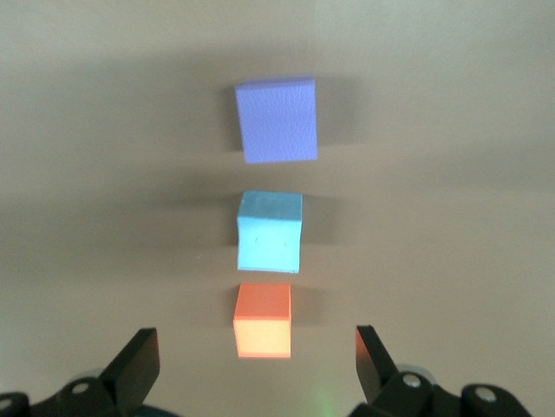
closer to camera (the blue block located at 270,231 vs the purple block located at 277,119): The purple block
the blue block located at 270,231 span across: 6.0 cm
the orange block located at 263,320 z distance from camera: 37.1 cm
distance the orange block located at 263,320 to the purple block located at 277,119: 22.1 cm
